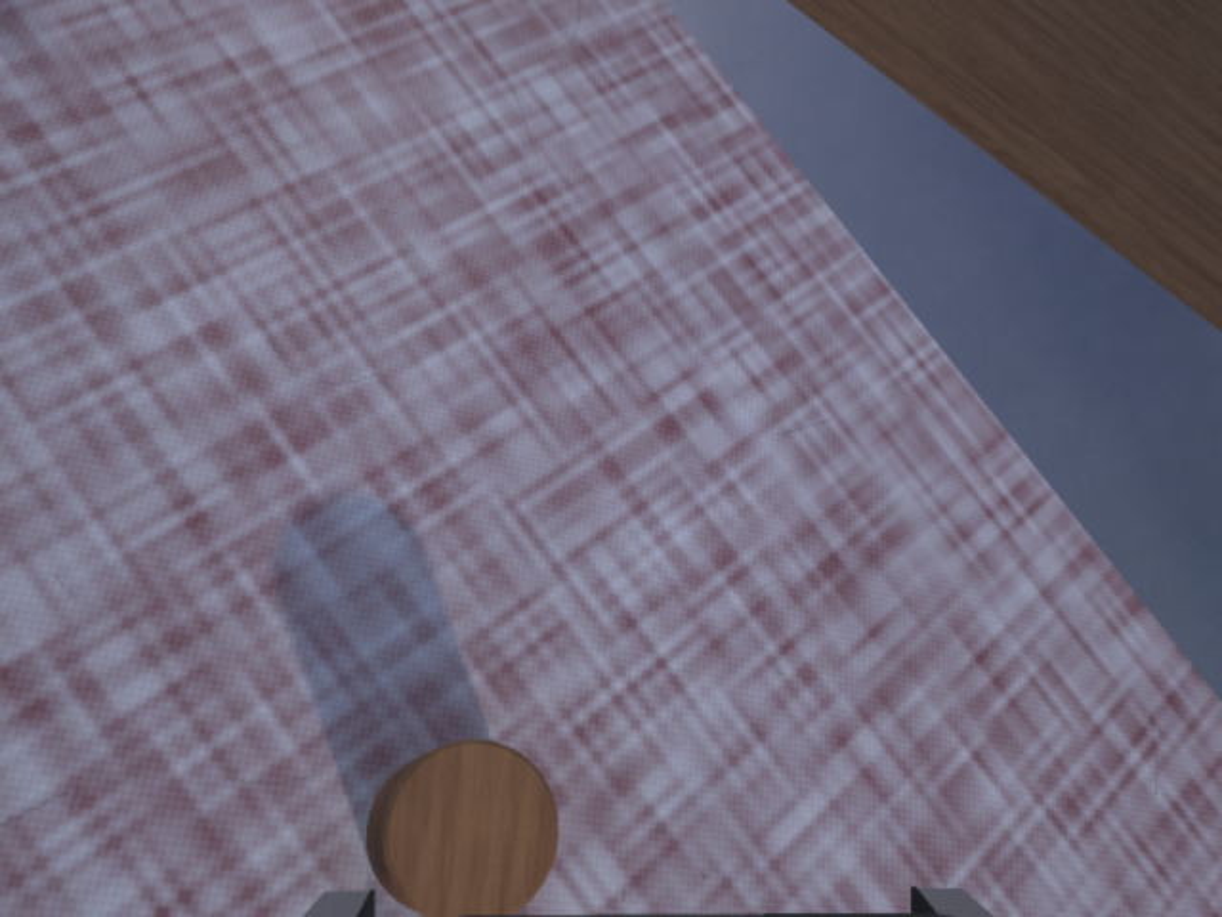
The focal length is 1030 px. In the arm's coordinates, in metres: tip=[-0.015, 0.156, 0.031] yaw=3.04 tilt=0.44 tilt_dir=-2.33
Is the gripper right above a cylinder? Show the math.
Cylinder: at (464, 831)
Where the gripper would land: (496, 879)
Error right in the image ≈ -0.007 m
Error up in the image ≈ 0.010 m
Image right, in the arm's axes = (cos(yaw), sin(yaw)) = (cos(3.04), sin(3.04)) = (-0.995, 0.101)
Image up, in the arm's axes = (-sin(yaw), cos(yaw)) = (-0.101, -0.995)
Move = error right · image right + error up · image up = -0.007 · (-0.995, 0.101) + 0.010 · (-0.101, -0.995) = (0.006, -0.011) m
Target = tip + move = (-0.015, 0.156) + (0.006, -0.011) = (-0.009, 0.145) m
Distance to move = √(0.006² + (-0.011)²) = 0.013 m
Lined up (within 0.02 m)? 0.013 < 0.02, so yes
